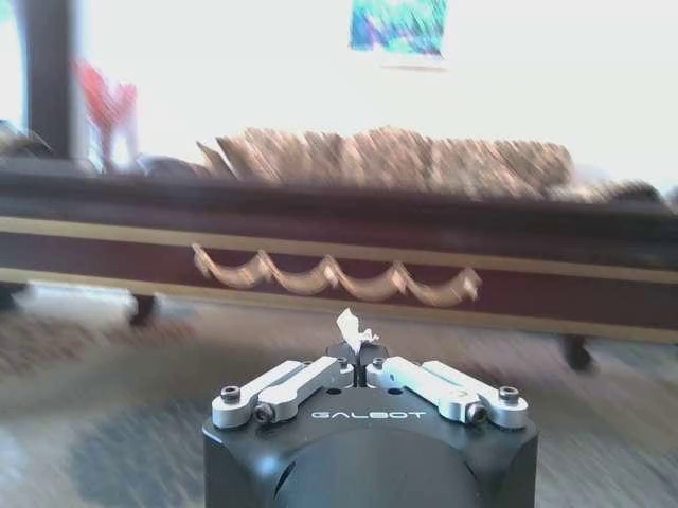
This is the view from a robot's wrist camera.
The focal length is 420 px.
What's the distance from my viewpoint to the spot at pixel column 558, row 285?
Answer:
About 60 centimetres.
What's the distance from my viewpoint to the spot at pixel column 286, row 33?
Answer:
About 224 centimetres.
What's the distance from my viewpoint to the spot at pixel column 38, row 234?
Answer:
About 66 centimetres.
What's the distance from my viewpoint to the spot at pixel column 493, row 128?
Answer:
About 226 centimetres.
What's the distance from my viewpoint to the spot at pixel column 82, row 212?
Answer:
About 65 centimetres.
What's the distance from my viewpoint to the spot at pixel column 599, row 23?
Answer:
About 206 centimetres.
